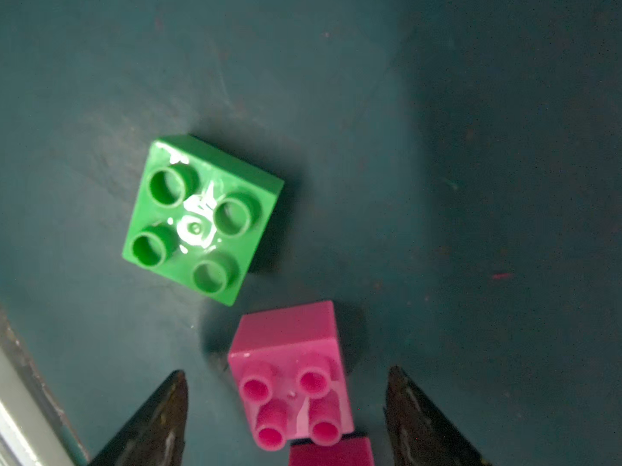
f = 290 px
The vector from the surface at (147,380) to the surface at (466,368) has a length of 11.7 cm.
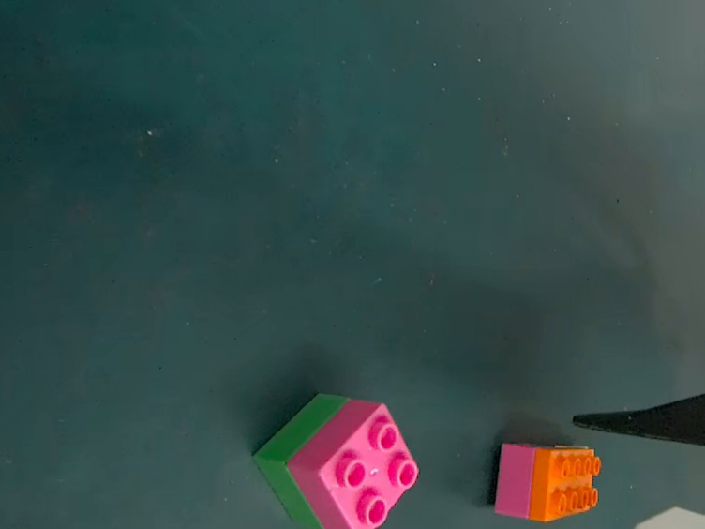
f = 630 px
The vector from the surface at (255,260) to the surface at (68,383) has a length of 6.5 cm.
